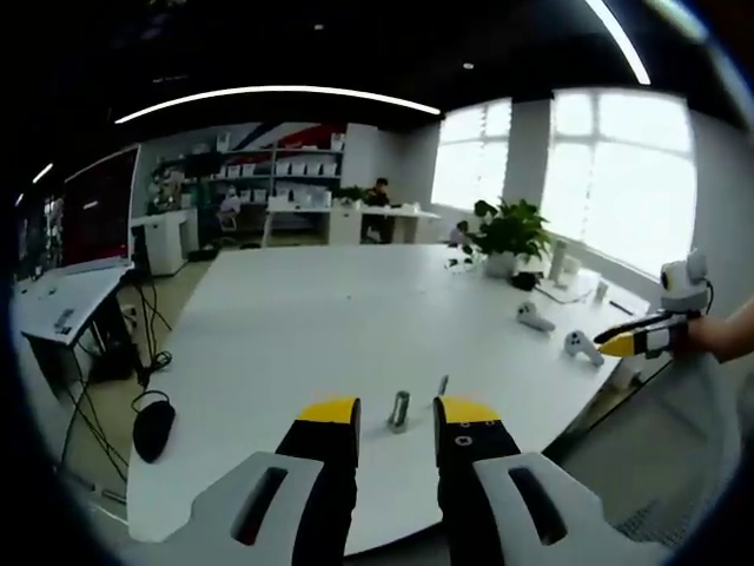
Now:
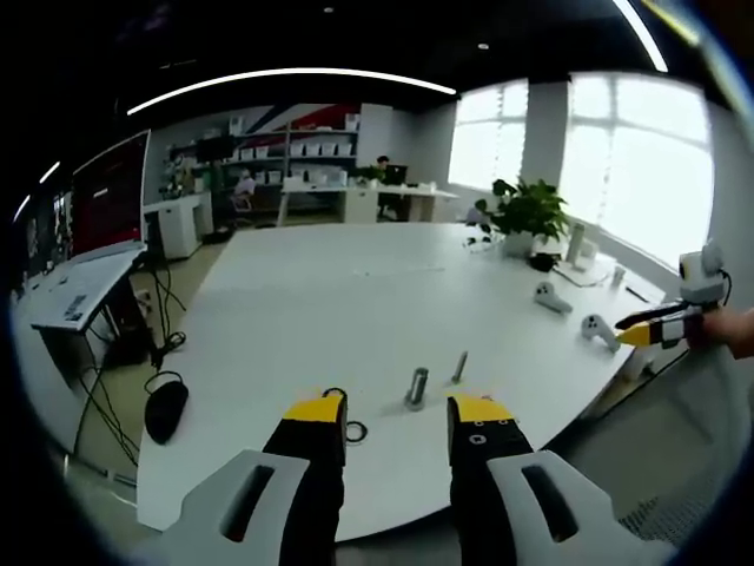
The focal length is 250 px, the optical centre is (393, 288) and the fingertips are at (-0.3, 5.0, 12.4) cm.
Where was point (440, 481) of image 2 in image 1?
[428, 498]
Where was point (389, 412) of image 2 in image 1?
[372, 435]
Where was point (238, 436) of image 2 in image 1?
[227, 455]
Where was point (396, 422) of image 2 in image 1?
[380, 444]
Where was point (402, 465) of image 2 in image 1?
[388, 484]
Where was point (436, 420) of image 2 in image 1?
[421, 439]
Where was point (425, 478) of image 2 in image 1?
[415, 494]
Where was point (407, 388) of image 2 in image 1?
[389, 411]
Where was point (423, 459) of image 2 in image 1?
[411, 477]
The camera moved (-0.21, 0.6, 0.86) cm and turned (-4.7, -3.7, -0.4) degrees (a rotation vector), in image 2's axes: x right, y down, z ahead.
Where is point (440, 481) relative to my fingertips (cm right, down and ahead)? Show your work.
In image 1: (428, 498)
Lens distortion: too large to triangulate
Depth ≈ 22.3 cm
Right of the camera ≈ 5.3 cm
Down from the camera ≈ 22.4 cm
Offset = (right, down, depth) - fingertips = (5.3, 22.4, 22.3) - (-0.3, 5.0, 12.4) = (5.6, 17.4, 9.9) cm
Would the fingertips close on that exact spot? no
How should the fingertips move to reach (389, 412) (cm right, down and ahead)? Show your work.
In image 1: (372, 435)
Lens distortion: too large to triangulate
Depth ≈ 31.4 cm
Right of the camera ≈ -0.6 cm
Down from the camera ≈ 16.9 cm
Offset = (right, down, depth) - fingertips = (-0.6, 16.9, 31.4) - (-0.3, 5.0, 12.4) = (-0.3, 11.9, 19.0) cm
Would the fingertips close on that exact spot? no
